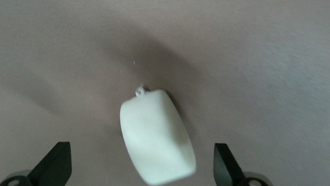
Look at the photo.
[INFO] alignment offset from the gripper's centerline to the bun near 156,137: Right 10 millimeters, up 16 millimeters
[INFO] depth at the bun near 156,137: 157 millimeters
